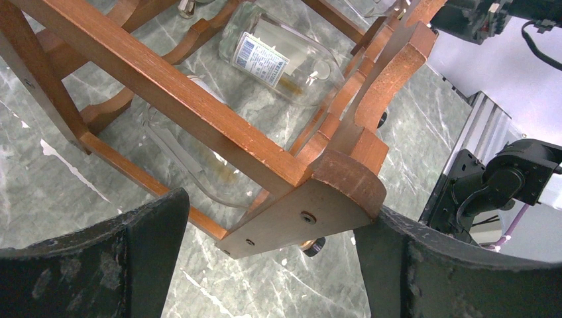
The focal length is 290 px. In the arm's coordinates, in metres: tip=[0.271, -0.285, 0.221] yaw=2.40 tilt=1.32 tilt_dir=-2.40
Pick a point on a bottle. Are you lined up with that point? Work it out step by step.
Bottle: pixel (264, 48)
Where the gripper would land if lowered vertically: (268, 194)
Gap right in the picture: about 0.028 m
Gap up in the picture: about 0.241 m
Picture right, in the arm's axes = (cos(yaw), sin(yaw)) = (cos(2.40), sin(2.40)) = (-0.737, 0.675)
Picture up, in the arm's axes = (-sin(yaw), cos(yaw)) = (-0.675, -0.737)
Move = gap right * picture right + gap up * picture up = 0.028 * (-0.737, 0.675) + 0.241 * (-0.675, -0.737) = (-0.183, -0.159) m
Target = tip + move = (0.271, -0.285) + (-0.183, -0.159) = (0.088, -0.444) m
Distance to move = sqrt((-0.183)^2 + (-0.159)^2) = 0.242 m
Lined up (within 0.02 m)? 0.242 >= 0.02, so no
